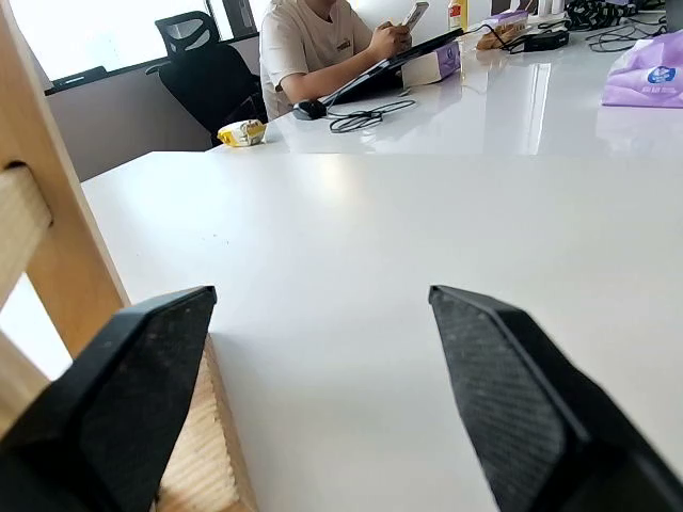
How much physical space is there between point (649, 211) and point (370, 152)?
32.9 centimetres

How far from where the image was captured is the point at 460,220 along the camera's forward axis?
28.3 centimetres

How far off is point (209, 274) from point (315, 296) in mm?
121

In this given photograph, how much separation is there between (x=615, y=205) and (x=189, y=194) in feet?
1.705

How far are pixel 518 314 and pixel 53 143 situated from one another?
15.3 cm

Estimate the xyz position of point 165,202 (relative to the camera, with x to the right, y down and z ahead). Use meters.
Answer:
(-0.261, -0.114, 0.506)

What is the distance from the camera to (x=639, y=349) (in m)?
0.157

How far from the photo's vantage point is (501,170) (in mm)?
337

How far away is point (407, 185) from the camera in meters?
0.361

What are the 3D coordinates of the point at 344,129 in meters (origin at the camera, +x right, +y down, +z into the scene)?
(0.019, -0.274, 0.611)

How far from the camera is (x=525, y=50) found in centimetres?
78.5

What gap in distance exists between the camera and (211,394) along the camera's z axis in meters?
0.165

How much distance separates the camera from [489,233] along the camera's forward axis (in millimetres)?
258

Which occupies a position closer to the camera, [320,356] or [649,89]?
[320,356]

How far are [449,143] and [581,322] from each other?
32.4cm

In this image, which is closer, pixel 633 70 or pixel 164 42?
pixel 633 70

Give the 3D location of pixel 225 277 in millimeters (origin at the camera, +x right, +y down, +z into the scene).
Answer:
(-99, 3, 297)

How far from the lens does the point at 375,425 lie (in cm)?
16.0

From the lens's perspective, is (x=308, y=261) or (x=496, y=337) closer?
(x=496, y=337)

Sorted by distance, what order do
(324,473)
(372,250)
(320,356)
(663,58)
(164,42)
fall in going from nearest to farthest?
(324,473)
(320,356)
(372,250)
(663,58)
(164,42)

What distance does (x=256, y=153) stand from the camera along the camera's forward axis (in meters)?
0.621

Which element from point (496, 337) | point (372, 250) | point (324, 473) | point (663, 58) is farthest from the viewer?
point (663, 58)

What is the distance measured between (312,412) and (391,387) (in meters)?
0.044
